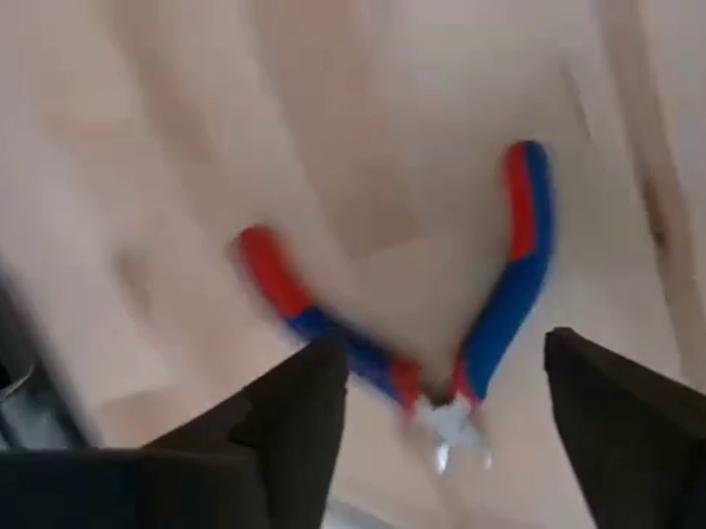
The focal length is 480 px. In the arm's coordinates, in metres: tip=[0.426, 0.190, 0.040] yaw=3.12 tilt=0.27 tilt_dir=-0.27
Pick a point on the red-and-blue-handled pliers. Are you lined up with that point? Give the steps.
Red-and-blue-handled pliers: pixel (487, 344)
Spot straight below the gripper: (471, 292)
Offset right in the image ~ 0.006 m
Offset up in the image ~ -0.016 m
Image right, in the arm's axes = (cos(yaw), sin(yaw)) = (cos(3.12), sin(3.12)) = (-1.000, 0.022)
Image up, in the arm's axes = (-sin(yaw), cos(yaw)) = (-0.022, -1.000)
Move = offset right * image right + offset up * image up = 0.006 * (-1.000, 0.022) + (-0.016) * (-0.022, -1.000) = (-0.006, 0.016) m
Target = tip + move = (0.426, 0.190) + (-0.006, 0.016) = (0.420, 0.206) m
Distance to move = sqrt((-0.006)**2 + 0.016**2) = 0.017 m
Lined up (within 0.02 m)? 0.017 < 0.02, so yes
